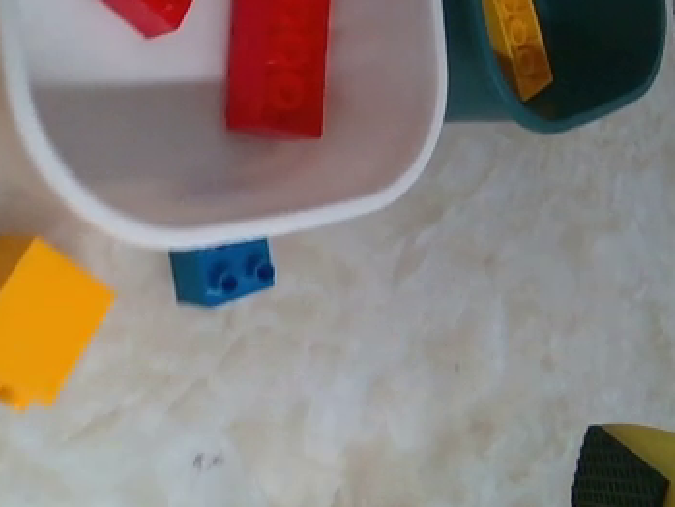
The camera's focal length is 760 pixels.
**Need depth of the spot at x=161, y=107 from the camera.**
0.264 meters.

**Locate the white tub with one point. If it isn't there, say 'absent'.**
x=397, y=124

**Is the spot at x=6, y=33 in front of the spot at x=343, y=386, as seen from the camera?**
yes

**Does the photo show a loose orange-yellow brick?**
yes

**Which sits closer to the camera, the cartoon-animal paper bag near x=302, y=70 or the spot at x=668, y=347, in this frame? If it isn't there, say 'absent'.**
absent

**At which pixel can you see the small blue brick, and how far away, in m? If it isn't there, say 'absent'.**
x=219, y=271, 0.263 meters

